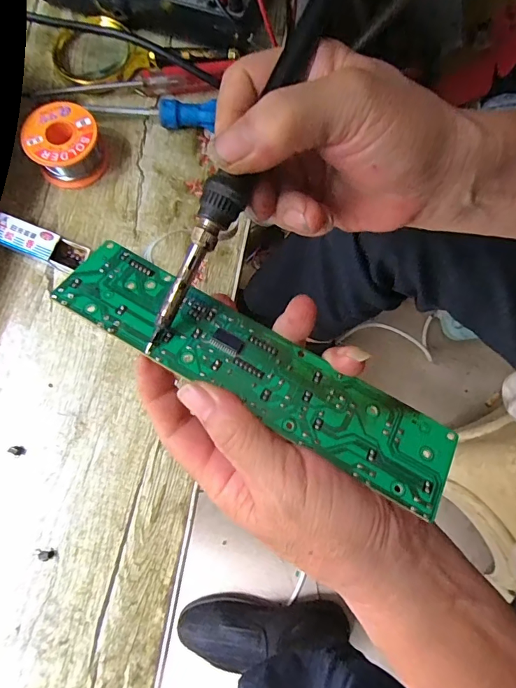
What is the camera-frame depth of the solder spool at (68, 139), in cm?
31.9
